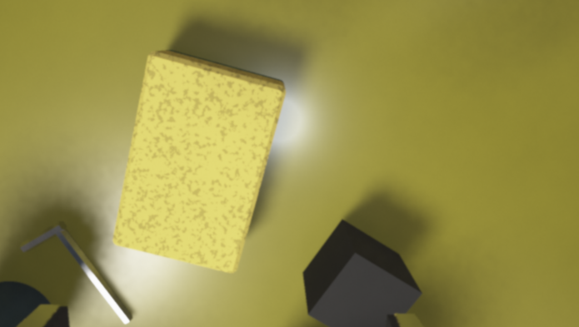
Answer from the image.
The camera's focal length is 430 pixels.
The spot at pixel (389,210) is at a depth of 23.4 cm.
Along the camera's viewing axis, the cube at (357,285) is 20.2 cm out.
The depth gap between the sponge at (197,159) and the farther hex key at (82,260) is 4.0 cm.
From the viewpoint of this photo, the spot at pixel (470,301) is 25.1 cm away.
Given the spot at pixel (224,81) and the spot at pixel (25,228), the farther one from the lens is the spot at pixel (25,228).
